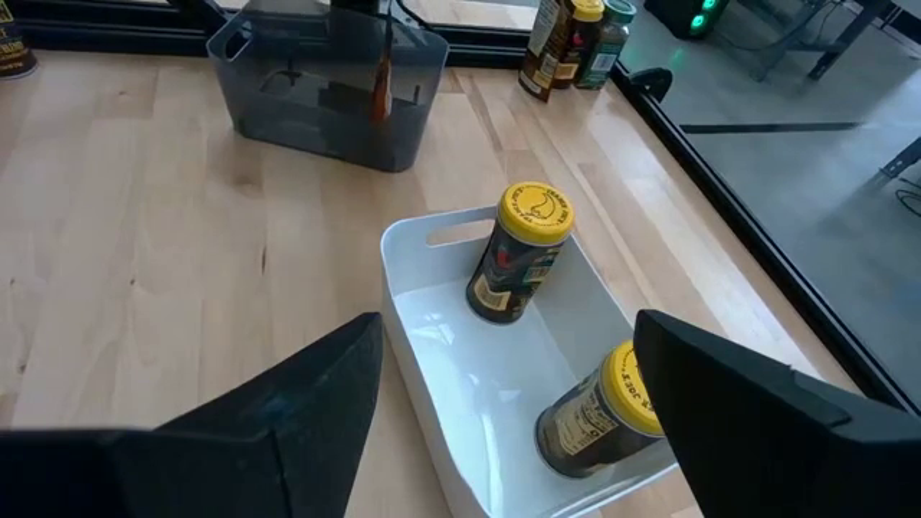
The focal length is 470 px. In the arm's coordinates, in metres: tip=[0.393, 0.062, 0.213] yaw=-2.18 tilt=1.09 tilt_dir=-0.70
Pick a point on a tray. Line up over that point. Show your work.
Tray: at (464, 371)
Spot straight below the gripper: below the image
Gap right in the image ≈ 0.032 m
Gap up in the image ≈ 0.101 m
Image right, in the arm's axes = (cos(yaw), sin(yaw)) = (cos(-2.18), sin(-2.18)) = (-0.572, -0.820)
Image up, in the arm's axes = (-sin(yaw), cos(yaw)) = (0.820, -0.572)
Move = gap right · image right + gap up · image up = 0.032 · (-0.572, -0.820) + 0.101 · (0.820, -0.572) = (0.065, -0.084) m
New position = tip + move = (0.393, 0.062) + (0.065, -0.084) = (0.458, -0.022) m
Length of the move = √(0.065² + (-0.084)²) = 0.106 m
Lined up already (within 0.02 m)? 0.106 ≥ 0.02, so no
